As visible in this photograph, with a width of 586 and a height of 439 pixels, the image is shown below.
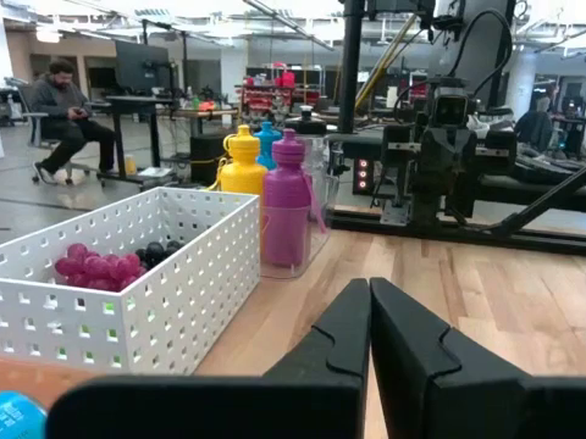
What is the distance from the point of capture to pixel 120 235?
47.4 cm

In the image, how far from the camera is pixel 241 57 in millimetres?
5209

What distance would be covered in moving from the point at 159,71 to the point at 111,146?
1.041 meters

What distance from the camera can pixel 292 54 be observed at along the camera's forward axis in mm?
5057

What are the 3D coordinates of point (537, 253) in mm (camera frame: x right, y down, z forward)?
(436, 60, 659)

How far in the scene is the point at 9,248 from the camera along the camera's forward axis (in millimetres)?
340

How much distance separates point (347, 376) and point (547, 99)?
518.3 cm

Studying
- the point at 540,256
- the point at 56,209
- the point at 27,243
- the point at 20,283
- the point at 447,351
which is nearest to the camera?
the point at 447,351

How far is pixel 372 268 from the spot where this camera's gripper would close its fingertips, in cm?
50.0

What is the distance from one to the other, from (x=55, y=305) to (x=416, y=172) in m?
0.580

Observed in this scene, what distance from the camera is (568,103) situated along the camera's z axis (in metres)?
4.350

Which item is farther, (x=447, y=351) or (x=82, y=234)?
(x=82, y=234)

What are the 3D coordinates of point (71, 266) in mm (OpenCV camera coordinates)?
(-198, 42, 376)

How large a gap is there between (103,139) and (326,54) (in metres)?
2.827

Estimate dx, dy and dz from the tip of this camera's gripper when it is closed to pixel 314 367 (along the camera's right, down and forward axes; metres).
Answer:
(-0.018, 0.002, -0.048)

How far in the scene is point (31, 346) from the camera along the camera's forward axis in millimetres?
283

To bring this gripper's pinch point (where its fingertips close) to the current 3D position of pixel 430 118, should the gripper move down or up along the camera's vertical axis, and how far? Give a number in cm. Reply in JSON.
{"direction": "up", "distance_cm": 17.1}

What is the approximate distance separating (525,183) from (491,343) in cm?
70.5

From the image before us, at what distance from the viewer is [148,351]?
293mm

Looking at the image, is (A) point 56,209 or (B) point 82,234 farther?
(A) point 56,209

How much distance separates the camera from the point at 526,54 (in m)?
4.361

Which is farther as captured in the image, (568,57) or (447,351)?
(568,57)

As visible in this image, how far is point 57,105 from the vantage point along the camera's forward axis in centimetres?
446.2

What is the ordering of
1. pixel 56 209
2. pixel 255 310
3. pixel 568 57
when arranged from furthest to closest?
1. pixel 568 57
2. pixel 56 209
3. pixel 255 310

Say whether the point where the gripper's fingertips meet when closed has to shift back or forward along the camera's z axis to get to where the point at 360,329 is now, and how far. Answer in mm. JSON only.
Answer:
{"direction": "back", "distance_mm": 36}

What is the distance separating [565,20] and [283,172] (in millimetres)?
5229

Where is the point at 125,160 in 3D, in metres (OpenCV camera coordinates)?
(-1.924, -0.684, 4.796)
